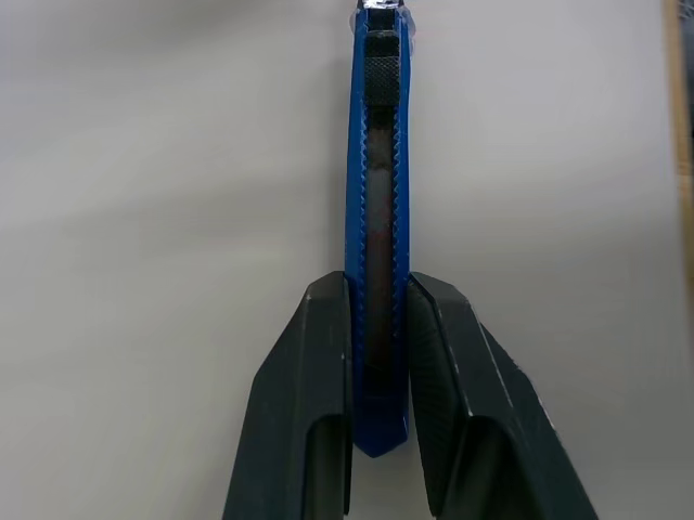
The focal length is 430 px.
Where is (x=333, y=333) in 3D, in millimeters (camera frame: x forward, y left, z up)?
(69, 2, -12)

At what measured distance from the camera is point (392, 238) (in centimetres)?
9.5

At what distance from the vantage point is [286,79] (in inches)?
4.56

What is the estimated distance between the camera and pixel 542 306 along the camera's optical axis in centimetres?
9.6

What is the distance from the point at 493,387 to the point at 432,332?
0.014 metres

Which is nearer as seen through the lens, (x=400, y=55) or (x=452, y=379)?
(x=452, y=379)

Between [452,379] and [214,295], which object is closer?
[452,379]

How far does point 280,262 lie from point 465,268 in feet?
0.145

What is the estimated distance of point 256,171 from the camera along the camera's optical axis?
0.111m

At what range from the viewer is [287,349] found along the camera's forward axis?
0.224ft

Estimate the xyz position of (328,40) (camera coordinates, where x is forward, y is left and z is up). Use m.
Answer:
(0.117, 0.005, 0.060)

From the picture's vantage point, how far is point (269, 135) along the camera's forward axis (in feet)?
0.370

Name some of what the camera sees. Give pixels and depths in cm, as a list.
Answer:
- blue cutter (375,217): 9.3 cm

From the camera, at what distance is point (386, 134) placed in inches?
3.83

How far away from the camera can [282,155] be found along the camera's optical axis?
0.111 metres

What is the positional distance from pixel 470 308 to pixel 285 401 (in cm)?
3.5

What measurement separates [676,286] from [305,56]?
10.7 centimetres
